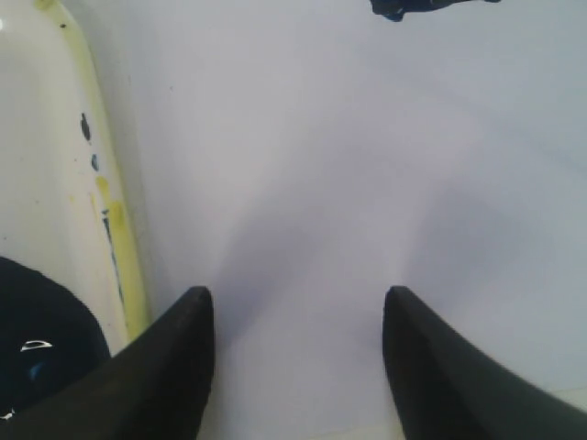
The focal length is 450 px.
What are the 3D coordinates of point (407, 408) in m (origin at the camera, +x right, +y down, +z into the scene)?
(0.025, 0.046, 0.099)

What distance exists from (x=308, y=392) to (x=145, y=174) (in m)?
0.080

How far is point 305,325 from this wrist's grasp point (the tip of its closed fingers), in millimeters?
13

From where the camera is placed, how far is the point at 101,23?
0.486ft

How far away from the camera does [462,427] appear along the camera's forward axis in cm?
6.9

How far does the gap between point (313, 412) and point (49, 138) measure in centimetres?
11.1

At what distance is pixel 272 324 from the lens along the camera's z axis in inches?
5.16

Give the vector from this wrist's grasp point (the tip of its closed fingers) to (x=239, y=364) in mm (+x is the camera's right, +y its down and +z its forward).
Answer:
(-17, 15, 10)

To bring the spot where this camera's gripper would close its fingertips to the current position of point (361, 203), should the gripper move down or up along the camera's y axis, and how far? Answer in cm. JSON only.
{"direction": "up", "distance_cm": 3.1}

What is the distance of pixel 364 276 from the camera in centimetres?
13.3

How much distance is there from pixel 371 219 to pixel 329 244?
0.015m

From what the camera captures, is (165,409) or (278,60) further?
(278,60)

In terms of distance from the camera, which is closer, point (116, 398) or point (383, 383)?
point (116, 398)

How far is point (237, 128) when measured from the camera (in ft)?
0.464

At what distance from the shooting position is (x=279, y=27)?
0.148 metres

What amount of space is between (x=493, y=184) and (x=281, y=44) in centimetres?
8.0

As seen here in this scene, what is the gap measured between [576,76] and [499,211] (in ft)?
0.167

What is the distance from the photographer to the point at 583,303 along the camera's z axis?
0.131 meters

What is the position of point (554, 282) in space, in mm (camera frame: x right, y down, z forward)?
(76, 24, 132)

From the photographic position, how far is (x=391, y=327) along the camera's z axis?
0.110 m

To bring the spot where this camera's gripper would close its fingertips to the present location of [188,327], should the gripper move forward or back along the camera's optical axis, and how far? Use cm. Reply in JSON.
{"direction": "back", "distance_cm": 2.5}

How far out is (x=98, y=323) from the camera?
0.127m

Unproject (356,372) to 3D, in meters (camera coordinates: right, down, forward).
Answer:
(0.018, 0.049, 0.129)

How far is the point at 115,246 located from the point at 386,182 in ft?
0.263

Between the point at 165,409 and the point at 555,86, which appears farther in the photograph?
the point at 555,86
